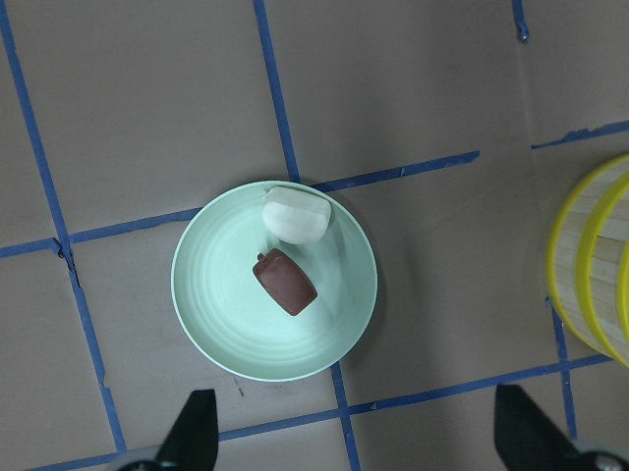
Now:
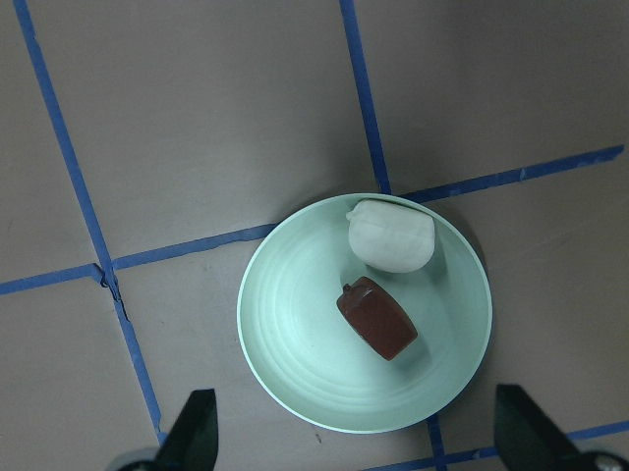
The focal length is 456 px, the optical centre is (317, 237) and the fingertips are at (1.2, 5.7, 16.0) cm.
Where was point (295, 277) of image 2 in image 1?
[222, 250]
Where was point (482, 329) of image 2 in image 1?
[370, 292]
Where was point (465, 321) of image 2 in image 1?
[358, 286]
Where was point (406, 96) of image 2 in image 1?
[311, 108]
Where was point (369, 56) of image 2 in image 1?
[282, 77]
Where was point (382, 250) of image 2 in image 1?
[287, 225]
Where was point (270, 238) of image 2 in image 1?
[198, 217]
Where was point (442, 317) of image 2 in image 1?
[341, 284]
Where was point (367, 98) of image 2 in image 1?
[281, 108]
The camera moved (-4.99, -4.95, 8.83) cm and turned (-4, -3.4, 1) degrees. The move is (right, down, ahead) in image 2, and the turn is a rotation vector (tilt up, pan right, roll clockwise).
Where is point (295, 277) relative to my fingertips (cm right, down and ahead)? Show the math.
In image 1: (222, 250)
Lens distortion: small
With the camera's turn undone = (222, 250) rotated by (4, 3.4, -1) degrees = (250, 220)
Disparity in y = 220 - 277 = -57 px
Pixels from centre = 220 - 237 = -17 px
Depth = (focal length * move down - pixels from centre * move ahead) / disparity = (456 * (-4.95) - (-17) * 8.83) / (-57) = (-2257.2 - (-150.11)) / (-57) = -2107.09 / (-57) = 37.0 cm
Right of the camera = (x - centre x) * depth / focal length = (295 - 317) * 37.0 / 456 = -1.8 cm
Down from the camera = (y - centre y) * depth / focal length = (277 - 237) * 37.0 / 456 = 3.2 cm
Offset = (right, down, depth) - fingertips = (-1.8, 3.2, 37.0) - (1.2, 5.7, 16.0) = (-3.0, -2.5, 21.0) cm
If I closed now, would that point be between the fingertips? no
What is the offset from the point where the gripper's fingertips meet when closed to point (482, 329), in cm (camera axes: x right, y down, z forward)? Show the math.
In image 1: (370, 292)
Lens distortion: small
With the camera's turn undone = (370, 292) rotated by (4, 3.4, -1) degrees = (398, 259)
Disparity in x = 398 - 482 = -84 px
Pixels from centre = 398 - 317 = 81 px
Depth = (focal length * move right - pixels from centre * move ahead) / disparity = (456 * (-4.99) - 81 * 8.83) / (-84) = (-2275.44 - 715.23) / (-84) = -2990.67 / (-84) = 35.6 cm
Right of the camera = (x - centre x) * depth / focal length = (482 - 317) * 35.6 / 456 = 12.9 cm
Down from the camera = (y - centre y) * depth / focal length = (329 - 237) * 35.6 / 456 = 7.2 cm
Offset = (right, down, depth) - fingertips = (12.9, 7.2, 35.6) - (1.2, 5.7, 16.0) = (11.7, 1.5, 19.6) cm
If I closed now, would that point be between the fingertips? no
